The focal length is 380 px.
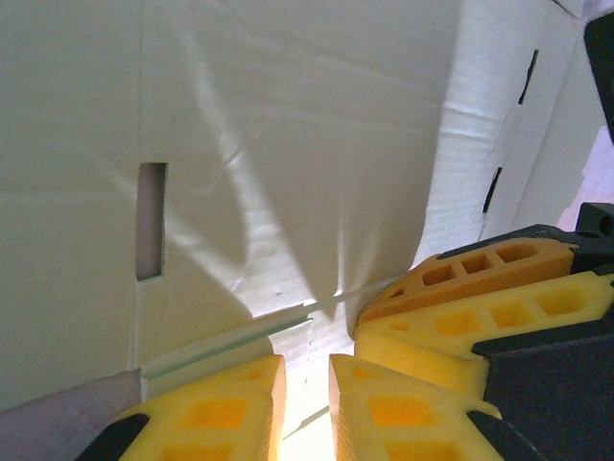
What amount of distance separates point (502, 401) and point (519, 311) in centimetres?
2.3

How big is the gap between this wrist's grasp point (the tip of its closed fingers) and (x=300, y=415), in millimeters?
28

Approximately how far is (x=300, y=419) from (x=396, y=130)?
3.53 inches

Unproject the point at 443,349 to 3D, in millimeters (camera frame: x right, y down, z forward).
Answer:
(33, 27, 87)

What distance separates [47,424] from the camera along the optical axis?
0.202 ft

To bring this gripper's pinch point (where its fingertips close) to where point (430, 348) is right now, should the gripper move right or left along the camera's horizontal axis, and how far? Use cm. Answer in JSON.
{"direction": "right", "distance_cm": 3.0}

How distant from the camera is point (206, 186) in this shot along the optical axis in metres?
0.069

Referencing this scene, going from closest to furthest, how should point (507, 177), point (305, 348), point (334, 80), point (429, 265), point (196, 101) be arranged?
1. point (196, 101)
2. point (334, 80)
3. point (305, 348)
4. point (429, 265)
5. point (507, 177)

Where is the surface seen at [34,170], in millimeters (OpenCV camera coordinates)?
(-36, -8, 50)

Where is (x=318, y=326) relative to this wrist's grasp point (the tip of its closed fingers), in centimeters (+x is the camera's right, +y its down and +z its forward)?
(0.4, -0.9, 1.3)

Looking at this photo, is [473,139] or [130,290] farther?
[473,139]

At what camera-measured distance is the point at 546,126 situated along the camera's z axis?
0.195m

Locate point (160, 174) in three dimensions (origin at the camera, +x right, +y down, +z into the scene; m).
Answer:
(-0.023, -0.010, 0.063)

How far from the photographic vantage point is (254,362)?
8.5cm

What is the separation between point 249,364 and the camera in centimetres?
8.4

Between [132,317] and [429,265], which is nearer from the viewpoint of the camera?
[132,317]

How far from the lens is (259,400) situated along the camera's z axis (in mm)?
68

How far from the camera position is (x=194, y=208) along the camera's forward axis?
0.069 m

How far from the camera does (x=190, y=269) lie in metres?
0.072

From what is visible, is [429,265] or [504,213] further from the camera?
[504,213]

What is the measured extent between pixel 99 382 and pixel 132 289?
0.058ft

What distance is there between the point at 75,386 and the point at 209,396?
23mm

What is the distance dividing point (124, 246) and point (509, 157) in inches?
6.74

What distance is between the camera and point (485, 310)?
0.095 metres

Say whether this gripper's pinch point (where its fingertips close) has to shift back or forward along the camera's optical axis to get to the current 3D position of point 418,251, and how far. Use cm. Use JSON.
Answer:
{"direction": "forward", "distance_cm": 4.3}

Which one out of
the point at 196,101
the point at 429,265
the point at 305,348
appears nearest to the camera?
the point at 196,101

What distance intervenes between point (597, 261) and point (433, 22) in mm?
79
